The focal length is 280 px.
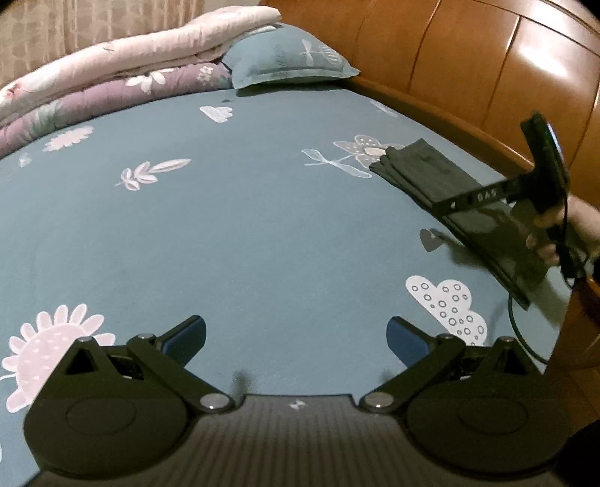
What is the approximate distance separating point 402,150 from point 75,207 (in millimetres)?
523

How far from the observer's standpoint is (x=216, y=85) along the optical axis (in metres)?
0.722

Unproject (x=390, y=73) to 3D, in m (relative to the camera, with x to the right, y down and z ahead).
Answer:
(0.296, -0.565, 0.710)

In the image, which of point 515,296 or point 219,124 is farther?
point 219,124

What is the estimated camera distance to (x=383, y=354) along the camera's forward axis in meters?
0.219

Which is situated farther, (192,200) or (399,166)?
(399,166)

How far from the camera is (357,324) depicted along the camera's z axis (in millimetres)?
238

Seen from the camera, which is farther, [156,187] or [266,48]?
[266,48]

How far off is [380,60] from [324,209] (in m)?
0.717

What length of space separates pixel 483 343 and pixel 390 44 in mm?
874

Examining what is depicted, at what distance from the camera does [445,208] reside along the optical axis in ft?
0.884

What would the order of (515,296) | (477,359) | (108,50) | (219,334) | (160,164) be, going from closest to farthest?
1. (477,359)
2. (219,334)
3. (515,296)
4. (160,164)
5. (108,50)

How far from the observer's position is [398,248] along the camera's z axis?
1.024 feet

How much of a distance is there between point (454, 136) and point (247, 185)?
597mm

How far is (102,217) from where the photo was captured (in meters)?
0.296

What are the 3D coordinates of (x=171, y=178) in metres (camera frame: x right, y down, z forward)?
(-0.181, -0.108, 0.365)

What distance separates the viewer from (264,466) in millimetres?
41

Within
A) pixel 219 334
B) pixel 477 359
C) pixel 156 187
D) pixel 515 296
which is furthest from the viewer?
pixel 156 187

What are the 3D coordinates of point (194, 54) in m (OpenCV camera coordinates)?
(-0.318, -0.618, 0.661)

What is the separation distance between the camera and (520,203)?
0.227 meters

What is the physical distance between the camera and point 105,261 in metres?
0.250

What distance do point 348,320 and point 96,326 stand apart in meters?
0.230

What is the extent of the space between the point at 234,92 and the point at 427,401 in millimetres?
865
